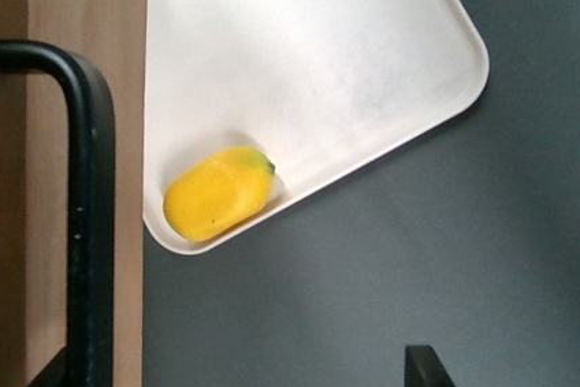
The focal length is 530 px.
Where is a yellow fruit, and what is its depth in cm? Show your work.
Location: (223, 190)
Endpoints: (169, 220), (271, 163)
Apparent span = √((271 - 169)² + (220 - 163)²) = 117 px
True span ≈ 8.0 cm
Distance = focal length · true span / apparent span = 530 · 8.0 / 117 = 36.2 cm
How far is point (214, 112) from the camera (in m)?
0.39
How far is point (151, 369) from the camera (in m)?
0.41
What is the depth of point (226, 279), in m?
0.39
